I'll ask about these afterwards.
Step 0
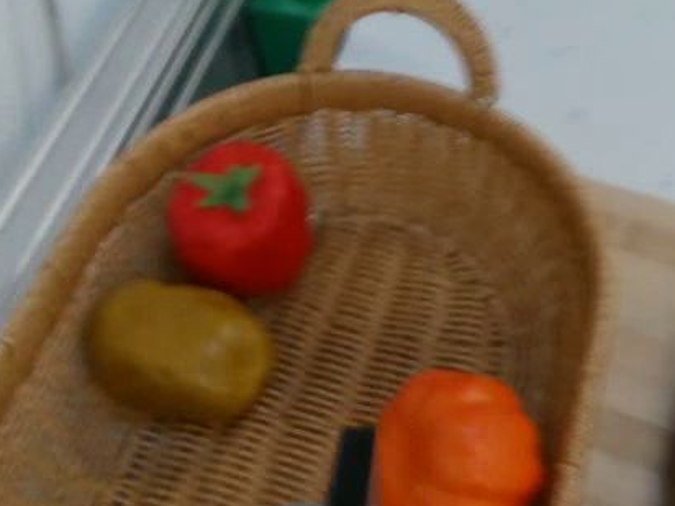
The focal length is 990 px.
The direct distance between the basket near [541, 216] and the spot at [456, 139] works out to 6.4 cm.
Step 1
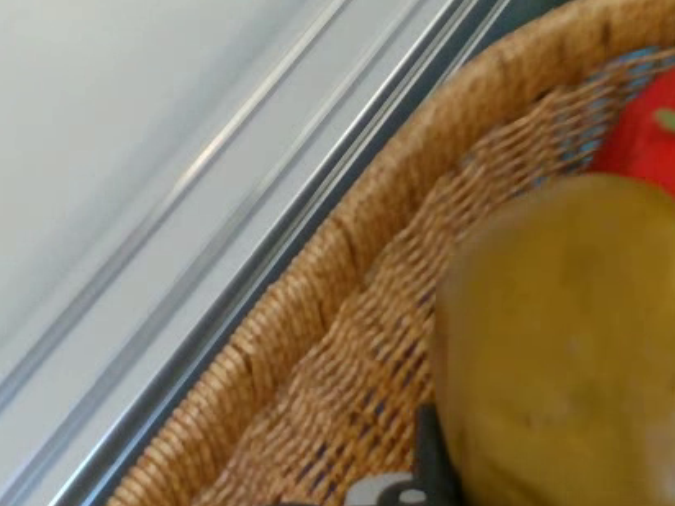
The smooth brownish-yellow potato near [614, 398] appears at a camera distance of 13.5 cm.
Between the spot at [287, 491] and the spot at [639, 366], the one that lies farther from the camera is the spot at [287, 491].
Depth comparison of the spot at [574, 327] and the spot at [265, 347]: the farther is the spot at [265, 347].
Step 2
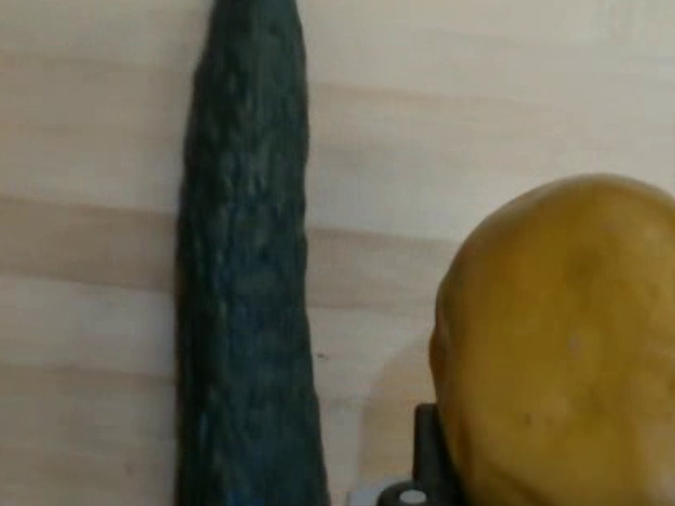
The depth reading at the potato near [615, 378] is 13.7 cm.
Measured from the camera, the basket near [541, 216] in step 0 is 49.8 cm away.
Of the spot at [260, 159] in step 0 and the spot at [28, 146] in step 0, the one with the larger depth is the spot at [28, 146] in step 0.
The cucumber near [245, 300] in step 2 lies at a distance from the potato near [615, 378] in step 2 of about 12.5 cm.
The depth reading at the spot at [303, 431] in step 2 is 23.9 cm.
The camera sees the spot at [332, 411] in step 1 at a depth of 28.1 cm.
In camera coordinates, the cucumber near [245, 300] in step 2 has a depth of 24.6 cm.
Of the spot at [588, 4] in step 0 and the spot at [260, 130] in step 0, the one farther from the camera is the spot at [588, 4] in step 0.
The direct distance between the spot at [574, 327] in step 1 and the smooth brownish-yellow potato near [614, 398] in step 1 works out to 1.3 cm.
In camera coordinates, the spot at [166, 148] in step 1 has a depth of 43.3 cm.
